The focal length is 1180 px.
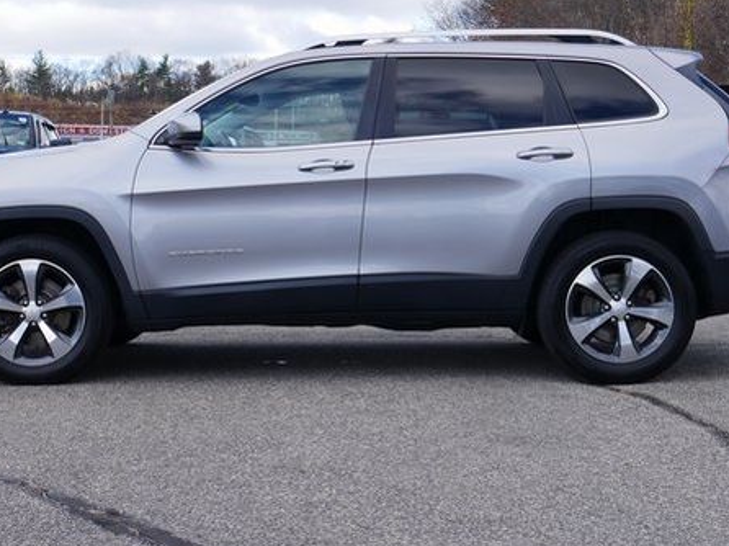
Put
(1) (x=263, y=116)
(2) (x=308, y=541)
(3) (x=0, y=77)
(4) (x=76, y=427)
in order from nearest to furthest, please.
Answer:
(2) (x=308, y=541) < (4) (x=76, y=427) < (1) (x=263, y=116) < (3) (x=0, y=77)

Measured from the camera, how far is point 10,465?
492 cm

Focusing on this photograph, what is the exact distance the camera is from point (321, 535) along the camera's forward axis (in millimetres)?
4073

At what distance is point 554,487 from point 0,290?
343 centimetres

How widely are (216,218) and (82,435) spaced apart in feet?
4.92

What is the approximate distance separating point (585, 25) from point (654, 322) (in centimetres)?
319

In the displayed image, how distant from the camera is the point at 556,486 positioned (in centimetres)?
464

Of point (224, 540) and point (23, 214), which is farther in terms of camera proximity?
point (23, 214)

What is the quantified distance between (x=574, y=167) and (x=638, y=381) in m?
1.22

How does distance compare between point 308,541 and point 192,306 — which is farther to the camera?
point 192,306

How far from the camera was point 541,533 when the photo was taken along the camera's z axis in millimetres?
4100

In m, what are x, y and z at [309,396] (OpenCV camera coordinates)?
(-0.29, 0.66, 6.27)

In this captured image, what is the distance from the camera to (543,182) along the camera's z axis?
248 inches

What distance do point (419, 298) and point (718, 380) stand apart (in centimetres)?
175

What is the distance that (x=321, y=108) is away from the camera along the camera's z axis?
658cm

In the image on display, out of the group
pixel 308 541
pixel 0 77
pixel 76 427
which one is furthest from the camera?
pixel 0 77

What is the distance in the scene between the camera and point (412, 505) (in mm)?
4398

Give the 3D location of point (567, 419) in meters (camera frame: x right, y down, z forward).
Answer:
(0.98, 0.71, 5.73)

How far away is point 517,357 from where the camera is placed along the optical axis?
7484 mm

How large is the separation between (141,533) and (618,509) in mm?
1731

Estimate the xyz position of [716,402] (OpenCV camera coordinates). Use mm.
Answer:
(1780, 658, 6024)

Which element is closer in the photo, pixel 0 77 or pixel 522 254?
pixel 522 254

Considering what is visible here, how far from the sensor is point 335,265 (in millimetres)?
6354
